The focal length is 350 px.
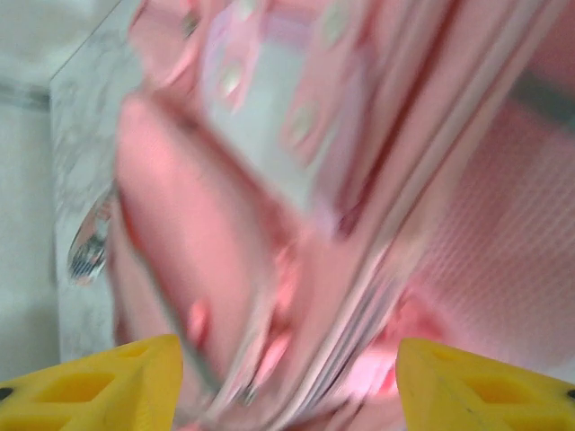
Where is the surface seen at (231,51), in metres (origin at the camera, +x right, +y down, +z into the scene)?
(-0.024, -0.072, 0.152)

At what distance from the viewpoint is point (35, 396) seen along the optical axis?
2.45 inches

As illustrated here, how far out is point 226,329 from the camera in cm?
16.6

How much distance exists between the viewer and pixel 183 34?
0.622 feet

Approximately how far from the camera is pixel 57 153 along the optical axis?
1.975 feet

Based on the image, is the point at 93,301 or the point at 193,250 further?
the point at 93,301

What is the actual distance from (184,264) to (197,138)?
6.9 cm

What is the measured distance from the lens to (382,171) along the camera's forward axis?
0.353 ft

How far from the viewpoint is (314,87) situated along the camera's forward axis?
0.388ft

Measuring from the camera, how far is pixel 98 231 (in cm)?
40.7

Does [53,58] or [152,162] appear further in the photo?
[53,58]

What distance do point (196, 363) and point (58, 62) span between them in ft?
1.999

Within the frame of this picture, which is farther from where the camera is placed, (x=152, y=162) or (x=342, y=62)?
(x=152, y=162)

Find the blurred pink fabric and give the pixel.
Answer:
(314, 180)

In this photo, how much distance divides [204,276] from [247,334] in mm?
43

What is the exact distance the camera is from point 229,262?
0.158 meters

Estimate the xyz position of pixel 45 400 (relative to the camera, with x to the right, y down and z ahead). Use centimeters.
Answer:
(-4.3, 3.2, 6.3)

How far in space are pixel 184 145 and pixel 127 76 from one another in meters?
0.329
